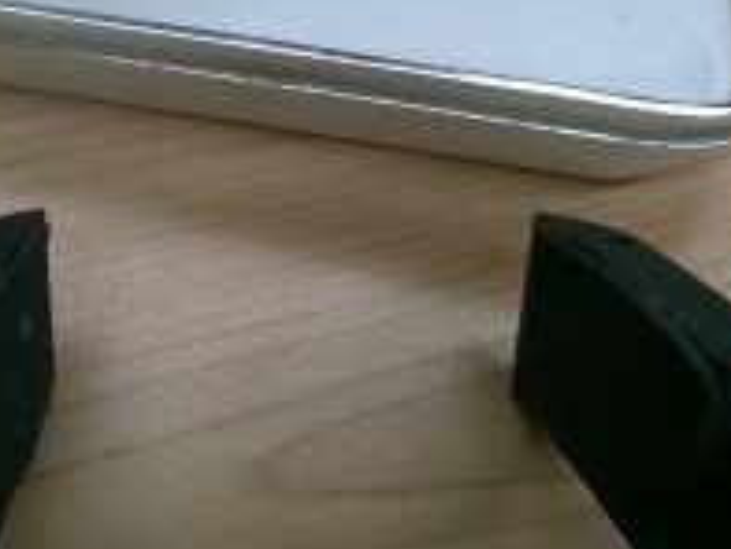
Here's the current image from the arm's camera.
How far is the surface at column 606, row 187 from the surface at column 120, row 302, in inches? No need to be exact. 3 in
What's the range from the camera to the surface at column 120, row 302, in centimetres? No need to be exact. 11 cm
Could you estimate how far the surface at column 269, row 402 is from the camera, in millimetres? 106 mm
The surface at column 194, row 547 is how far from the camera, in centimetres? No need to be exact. 10 cm
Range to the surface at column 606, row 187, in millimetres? 132 mm
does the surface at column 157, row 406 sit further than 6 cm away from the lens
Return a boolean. true
